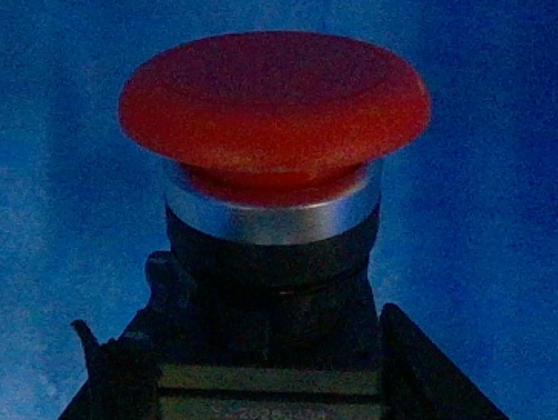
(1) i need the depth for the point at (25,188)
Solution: Looks like 17 centimeters.
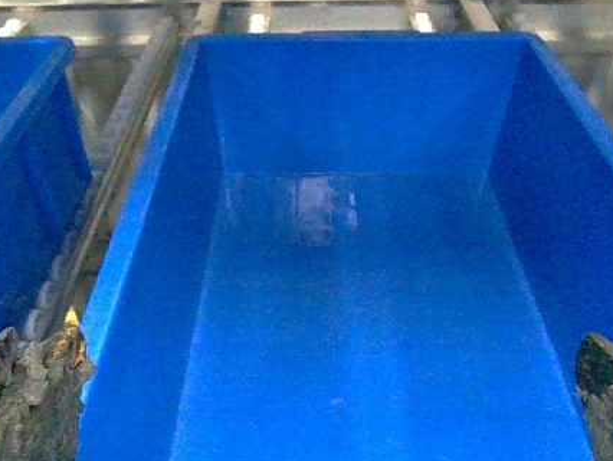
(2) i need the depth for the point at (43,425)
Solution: Looks like 9 centimeters.
